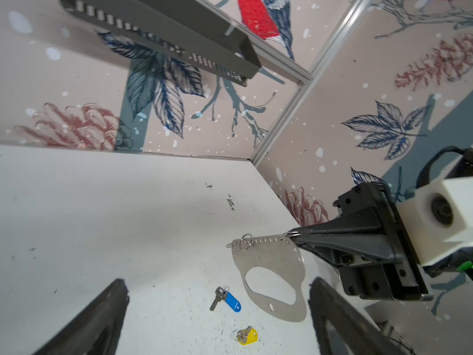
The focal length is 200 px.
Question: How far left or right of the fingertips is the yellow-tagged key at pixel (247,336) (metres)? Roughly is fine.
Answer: I'd say 0.06 m to the right.

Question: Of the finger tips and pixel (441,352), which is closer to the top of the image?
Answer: The finger tips are nearer the top of the image than pixel (441,352).

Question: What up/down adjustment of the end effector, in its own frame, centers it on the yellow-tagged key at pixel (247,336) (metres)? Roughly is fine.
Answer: You'd move 0.37 m down.

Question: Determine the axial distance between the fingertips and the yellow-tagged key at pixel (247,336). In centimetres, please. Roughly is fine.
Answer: Around 16 cm to go.

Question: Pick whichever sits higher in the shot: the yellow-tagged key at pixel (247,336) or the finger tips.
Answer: The finger tips are higher in the shot.

